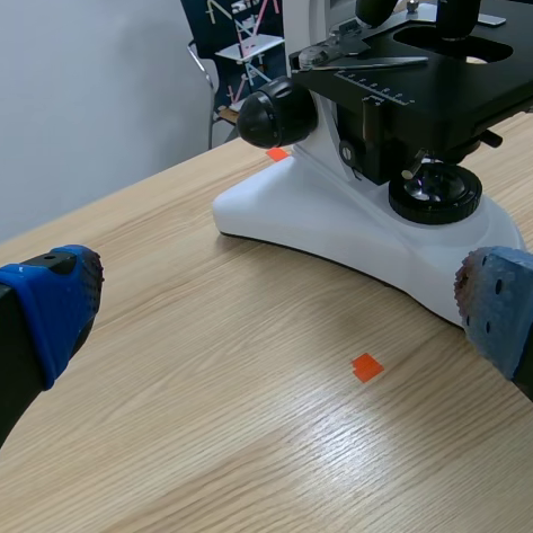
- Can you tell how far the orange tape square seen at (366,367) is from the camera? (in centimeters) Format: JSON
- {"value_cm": 32.9}
